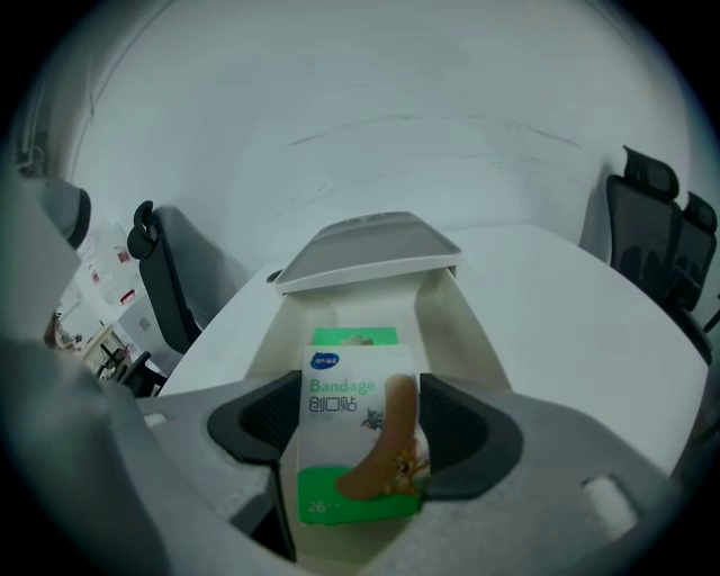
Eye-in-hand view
Point <338, 359> is how far from the open box at <459, 325>? No need to be exact.
Approximately 11cm.

Pick the nearer of point <338, 359> and the open box at <459, 325>.
Point <338, 359>.

Distance of point <284, 149> from the lens? No need to be exact.
Approximately 35cm.

Identify the one closer to the camera: point <442, 216> or point <372, 397>.
Point <372, 397>.

